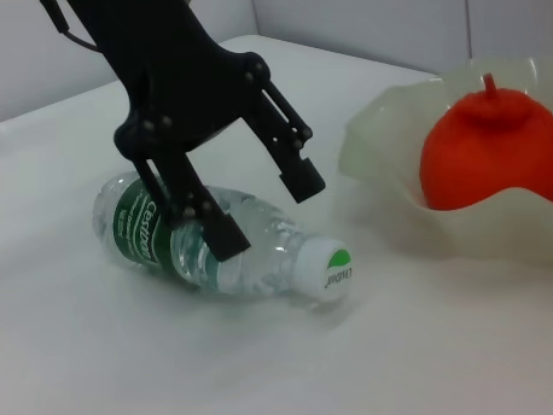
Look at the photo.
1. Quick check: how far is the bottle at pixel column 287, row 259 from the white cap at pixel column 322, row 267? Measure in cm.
Roughly 2.2 centimeters in a straight line.
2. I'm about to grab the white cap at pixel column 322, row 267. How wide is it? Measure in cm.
Roughly 3.0 centimeters.
